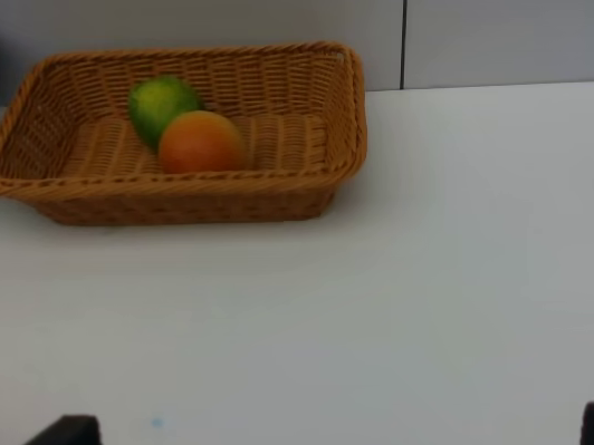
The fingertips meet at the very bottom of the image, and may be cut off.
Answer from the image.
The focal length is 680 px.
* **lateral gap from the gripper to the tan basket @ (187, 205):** left by 9.4 centimeters
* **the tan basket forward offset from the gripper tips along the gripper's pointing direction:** 40.5 centimeters
